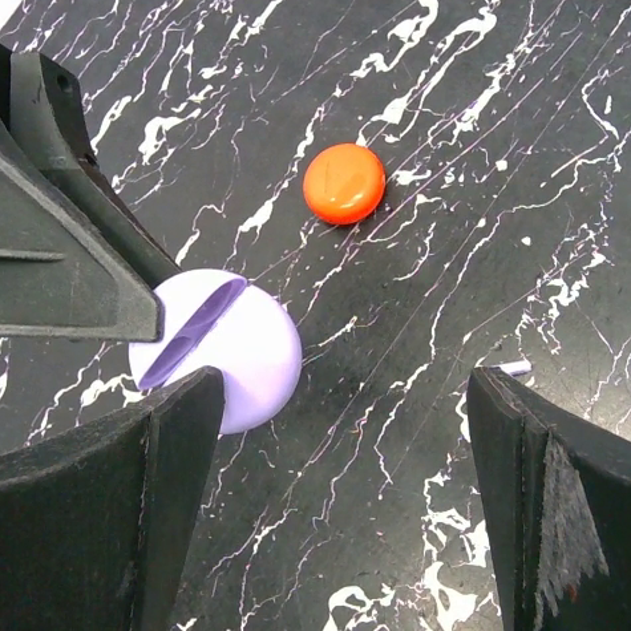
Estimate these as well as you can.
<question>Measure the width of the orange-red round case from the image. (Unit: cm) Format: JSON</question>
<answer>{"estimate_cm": 4.9}</answer>
